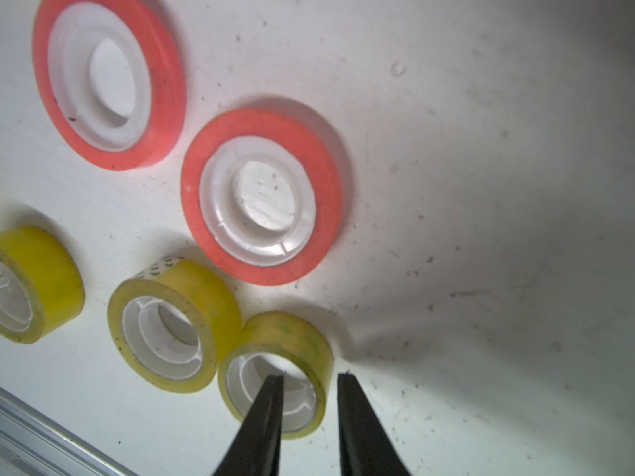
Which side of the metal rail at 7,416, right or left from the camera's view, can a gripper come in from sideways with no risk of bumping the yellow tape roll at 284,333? Left
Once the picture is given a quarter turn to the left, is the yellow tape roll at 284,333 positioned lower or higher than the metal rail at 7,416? Higher
